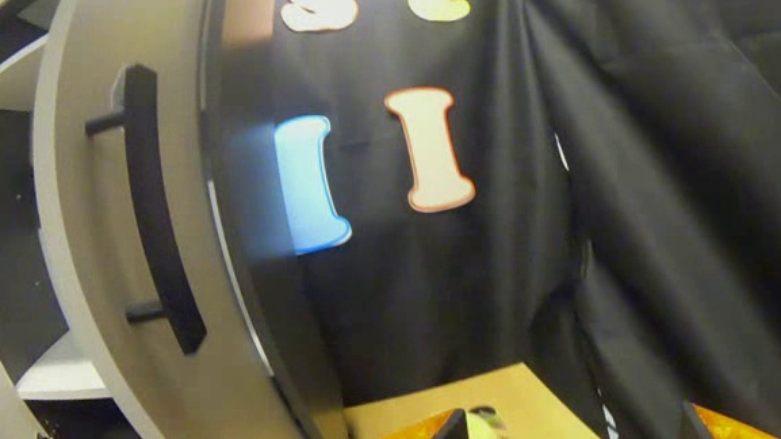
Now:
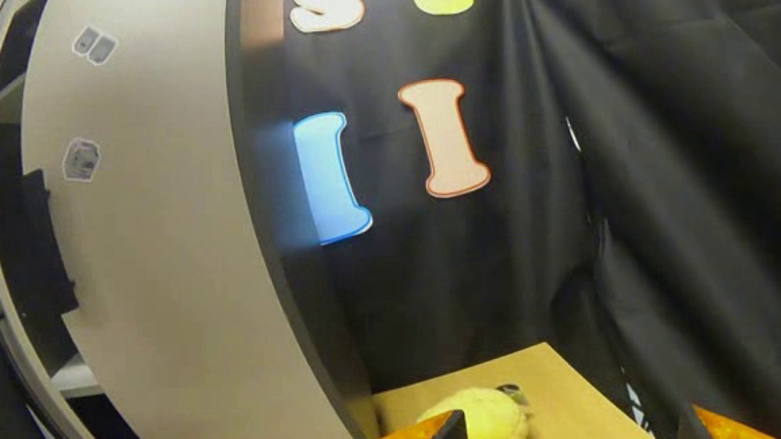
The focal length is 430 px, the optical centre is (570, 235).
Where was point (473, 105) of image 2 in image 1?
[461, 116]
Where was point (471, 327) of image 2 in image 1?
[447, 344]
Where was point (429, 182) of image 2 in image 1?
[412, 194]
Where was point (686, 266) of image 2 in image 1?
[670, 292]
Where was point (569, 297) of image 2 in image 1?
[548, 318]
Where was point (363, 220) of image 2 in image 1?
[341, 230]
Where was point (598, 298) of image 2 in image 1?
[579, 320]
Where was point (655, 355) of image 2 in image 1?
[633, 380]
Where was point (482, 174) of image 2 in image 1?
[466, 188]
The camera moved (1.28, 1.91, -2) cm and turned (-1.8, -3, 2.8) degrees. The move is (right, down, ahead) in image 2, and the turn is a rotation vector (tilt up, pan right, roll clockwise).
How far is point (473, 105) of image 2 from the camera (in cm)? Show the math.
Match in image 1: (461, 116)
Lens distortion: too large to triangulate
Depth ≈ 98.1 cm
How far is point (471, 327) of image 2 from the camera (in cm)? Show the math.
Match in image 1: (447, 344)
Lens distortion: too large to triangulate
Depth ≈ 96.3 cm
